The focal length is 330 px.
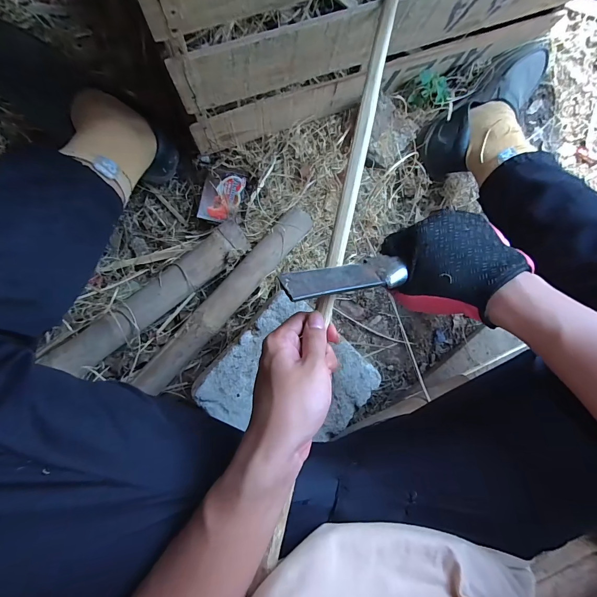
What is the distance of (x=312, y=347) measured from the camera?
0.27 meters

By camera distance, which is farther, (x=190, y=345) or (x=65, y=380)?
(x=190, y=345)

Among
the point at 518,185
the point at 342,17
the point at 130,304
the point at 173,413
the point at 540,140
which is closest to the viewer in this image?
the point at 342,17

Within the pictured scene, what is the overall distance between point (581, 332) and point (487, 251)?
0.09 metres

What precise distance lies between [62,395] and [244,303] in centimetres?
30.3

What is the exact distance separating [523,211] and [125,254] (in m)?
0.59

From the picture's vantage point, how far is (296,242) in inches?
21.06

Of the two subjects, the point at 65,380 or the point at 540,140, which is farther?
the point at 540,140

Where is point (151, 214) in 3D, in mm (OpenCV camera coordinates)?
(-244, -140, 549)

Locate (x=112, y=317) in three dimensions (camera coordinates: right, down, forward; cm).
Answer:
(-26.7, 2.7, 47.4)

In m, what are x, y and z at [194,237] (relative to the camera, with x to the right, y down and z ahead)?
(-0.174, -0.102, 0.551)

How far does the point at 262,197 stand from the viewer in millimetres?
544

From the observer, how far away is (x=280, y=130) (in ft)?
1.78

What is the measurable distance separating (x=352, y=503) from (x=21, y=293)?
340mm

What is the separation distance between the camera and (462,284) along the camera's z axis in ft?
0.94

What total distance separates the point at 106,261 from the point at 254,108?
0.33 meters

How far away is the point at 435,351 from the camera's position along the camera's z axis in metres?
0.58

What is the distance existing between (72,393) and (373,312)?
0.44 meters

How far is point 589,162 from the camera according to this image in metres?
0.65

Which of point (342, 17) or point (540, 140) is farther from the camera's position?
point (540, 140)

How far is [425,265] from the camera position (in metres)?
0.30

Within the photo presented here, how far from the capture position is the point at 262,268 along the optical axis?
0.51 metres

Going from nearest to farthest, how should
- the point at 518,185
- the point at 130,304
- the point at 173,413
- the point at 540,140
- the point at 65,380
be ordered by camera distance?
the point at 65,380
the point at 518,185
the point at 130,304
the point at 173,413
the point at 540,140
